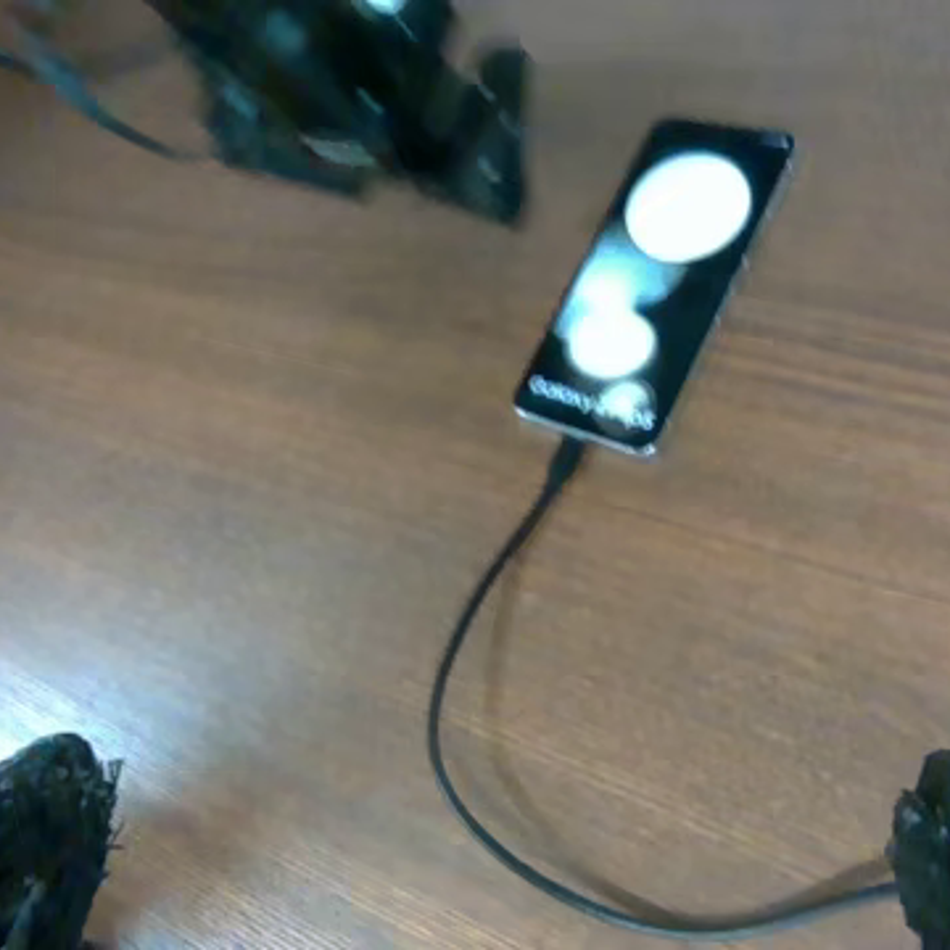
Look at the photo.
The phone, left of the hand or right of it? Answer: Right!
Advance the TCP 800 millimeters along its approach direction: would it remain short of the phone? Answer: no
